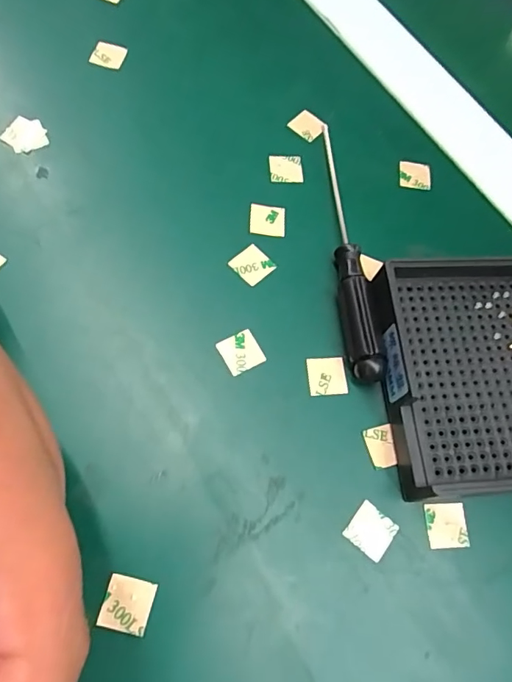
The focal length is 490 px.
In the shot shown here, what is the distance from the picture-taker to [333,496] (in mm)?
178

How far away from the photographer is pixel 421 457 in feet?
0.571

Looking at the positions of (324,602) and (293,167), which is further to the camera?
(293,167)

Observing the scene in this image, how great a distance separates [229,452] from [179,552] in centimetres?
3.8

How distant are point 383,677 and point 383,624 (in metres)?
0.015

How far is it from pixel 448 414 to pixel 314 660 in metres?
0.095

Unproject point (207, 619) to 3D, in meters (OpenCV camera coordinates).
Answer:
(-0.016, 0.091, 0.158)

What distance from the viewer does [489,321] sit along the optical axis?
0.646ft

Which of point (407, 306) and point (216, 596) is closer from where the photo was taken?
point (216, 596)

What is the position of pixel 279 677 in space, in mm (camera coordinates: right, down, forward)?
(8, 107, 154)

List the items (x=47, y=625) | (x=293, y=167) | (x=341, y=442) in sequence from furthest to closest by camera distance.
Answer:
(x=293, y=167)
(x=341, y=442)
(x=47, y=625)

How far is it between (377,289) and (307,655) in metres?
0.136

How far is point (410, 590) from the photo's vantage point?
0.550 feet

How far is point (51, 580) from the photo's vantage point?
94mm

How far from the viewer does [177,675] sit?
0.496 ft

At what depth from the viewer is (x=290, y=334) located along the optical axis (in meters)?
0.201

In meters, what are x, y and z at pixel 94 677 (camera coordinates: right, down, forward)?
(-0.049, 0.103, 0.148)

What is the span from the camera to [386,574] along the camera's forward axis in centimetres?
16.8

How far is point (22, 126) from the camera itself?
8.73 inches

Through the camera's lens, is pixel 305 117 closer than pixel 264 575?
No

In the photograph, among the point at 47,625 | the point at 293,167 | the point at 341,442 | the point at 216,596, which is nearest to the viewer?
the point at 47,625

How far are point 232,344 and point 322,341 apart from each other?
0.038 m

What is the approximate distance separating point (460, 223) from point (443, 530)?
0.146 meters
